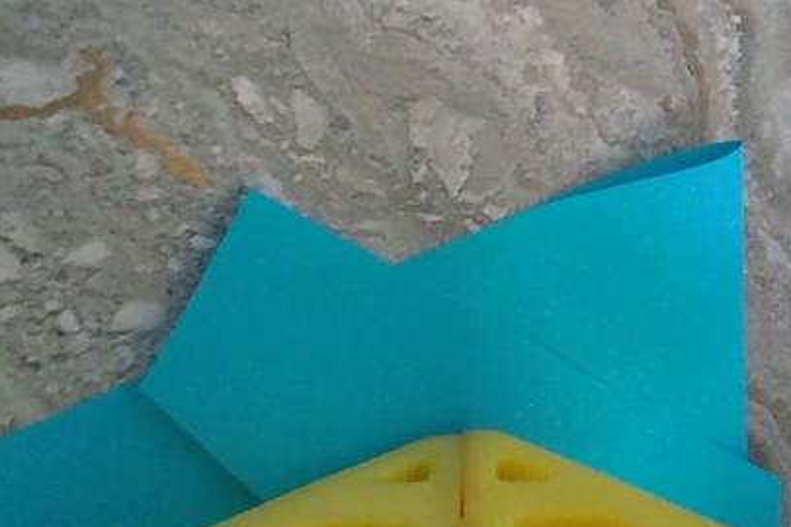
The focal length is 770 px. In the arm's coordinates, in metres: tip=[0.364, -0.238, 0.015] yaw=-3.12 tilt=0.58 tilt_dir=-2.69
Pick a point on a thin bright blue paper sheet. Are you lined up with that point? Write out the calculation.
Thin bright blue paper sheet: at (454, 324)
Where the gripper would land: (452, 472)
Error right in the image ≈ -0.002 m
Error up in the image ≈ 0.021 m
Image right, in the arm's axes = (cos(yaw), sin(yaw)) = (cos(-3.12), sin(-3.12)) = (-1.000, -0.022)
Image up, in the arm's axes = (-sin(yaw), cos(yaw)) = (0.022, -1.000)
Move = error right × image right + error up × image up = -0.002 × (-1.000, -0.022) + 0.021 × (0.022, -1.000) = (0.002, -0.021) m
Goal = tip + move = (0.364, -0.238) + (0.002, -0.021) = (0.366, -0.259) m
Distance to move = √(0.002² + (-0.021)²) = 0.021 m
Lined up (within 0.02 m)? 0.021 ≥ 0.02, so no
